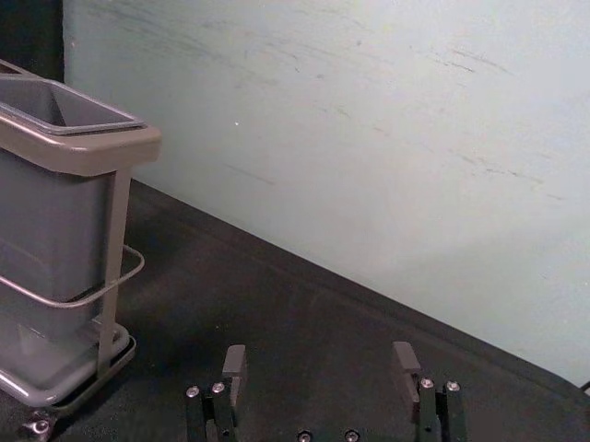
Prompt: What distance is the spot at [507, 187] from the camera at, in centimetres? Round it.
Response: Around 60 centimetres.

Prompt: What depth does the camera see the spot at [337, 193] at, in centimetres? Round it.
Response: 70 centimetres.

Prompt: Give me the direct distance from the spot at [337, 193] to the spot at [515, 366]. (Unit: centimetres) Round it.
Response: About 41 centimetres apart.

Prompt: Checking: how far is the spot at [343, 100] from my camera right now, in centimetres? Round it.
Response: About 64 centimetres.

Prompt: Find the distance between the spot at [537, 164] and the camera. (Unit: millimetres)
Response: About 575 millimetres from the camera.

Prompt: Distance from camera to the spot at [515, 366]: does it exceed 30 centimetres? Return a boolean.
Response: True

